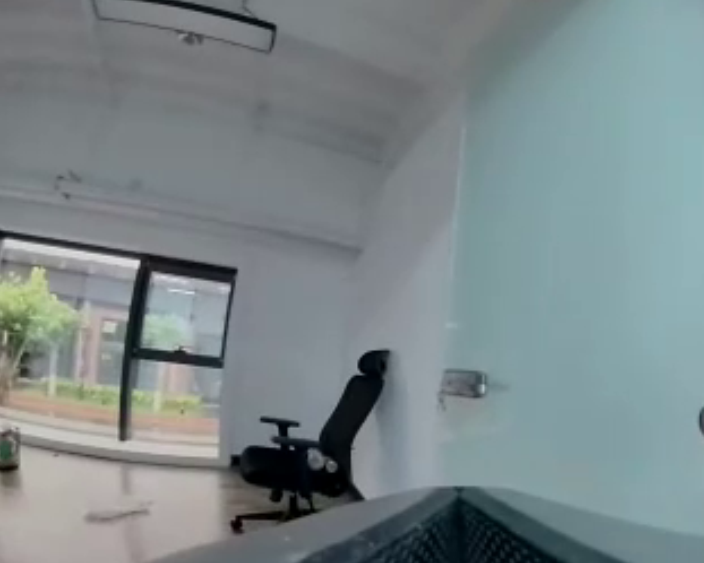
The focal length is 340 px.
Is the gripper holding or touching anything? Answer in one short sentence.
No, the gripper doesn't appear to be holding or touching anything.
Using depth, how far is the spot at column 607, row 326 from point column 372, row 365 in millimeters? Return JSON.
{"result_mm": 1664}
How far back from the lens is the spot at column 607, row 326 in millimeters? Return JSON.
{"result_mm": 538}
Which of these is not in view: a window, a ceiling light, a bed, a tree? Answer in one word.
Bed
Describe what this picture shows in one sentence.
A tilted view of a mostly empty white room shows a black office chair by the wall, a dark-framed window looking out on greenery, and a pale green glass panel on the right.
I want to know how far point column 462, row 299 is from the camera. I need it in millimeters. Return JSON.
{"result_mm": 1013}
